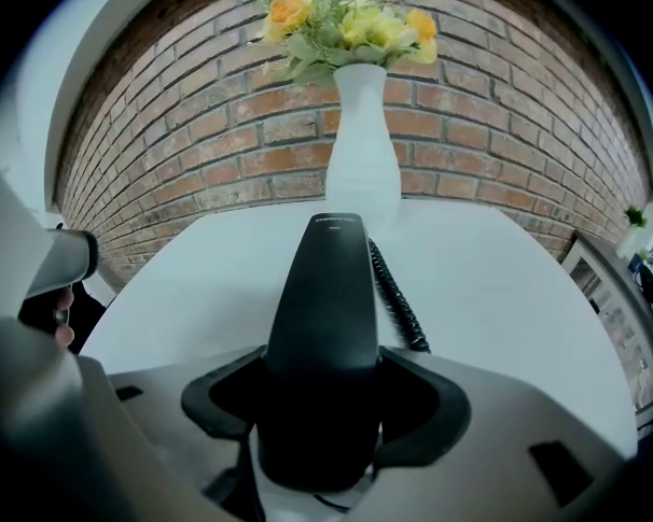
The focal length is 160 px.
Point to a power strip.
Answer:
not found
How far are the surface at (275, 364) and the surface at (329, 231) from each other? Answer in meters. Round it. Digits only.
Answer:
0.11
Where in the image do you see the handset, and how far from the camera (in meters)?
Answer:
(327, 297), 0.10 metres
